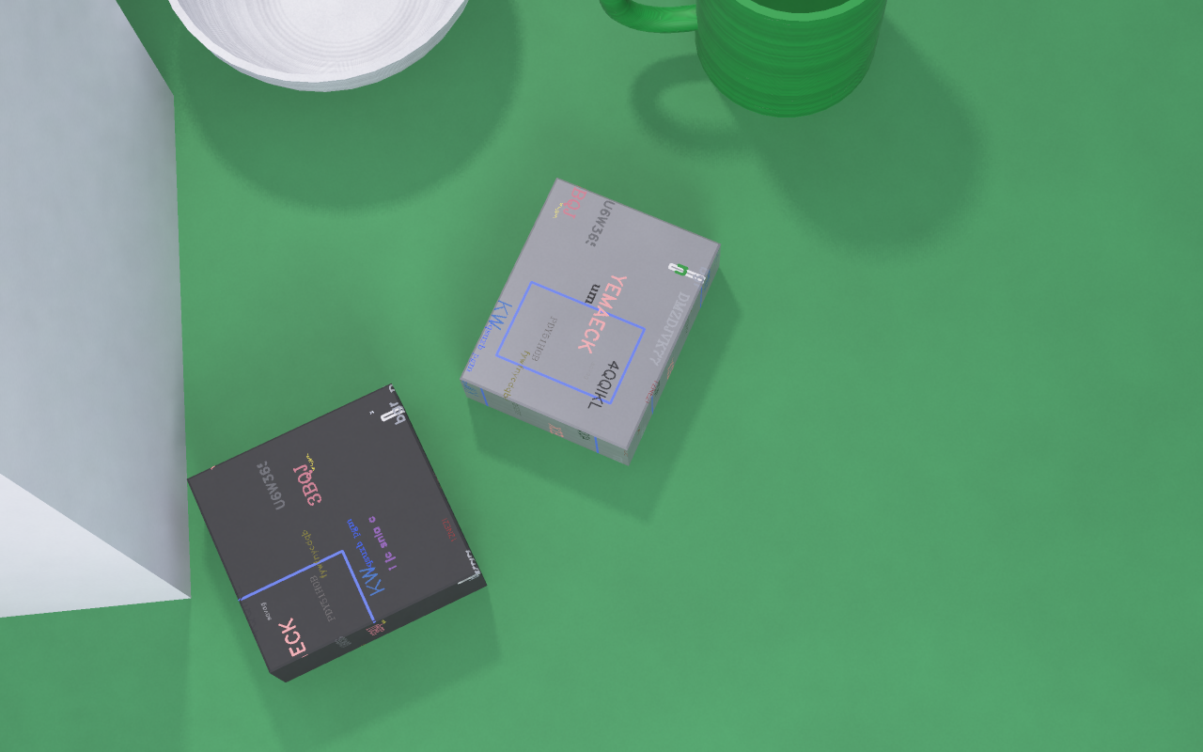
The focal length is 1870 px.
> Measure how far pixel [318, 611] and pixel [119, 285] are from each other. [metres]
0.130
> Determine the distance from the box located at [591, 321] to pixel [366, 445]. [metres]
0.092
> What distance separates the box located at [591, 321] from the camera in metres?
0.677
> Give me the range from the camera to pixel [366, 445]. [metres]
0.663
> Quick one: depth of pixel [269, 552] in metres?
0.654
> checking depth order, pixel [179, 382] or pixel [112, 469] nearer the camera?
pixel [112, 469]
> Find the depth of pixel [191, 347]. [metres]
0.707
> Does pixel [119, 285] sit beyond the 0.8 metres mark from the camera?
Nope.
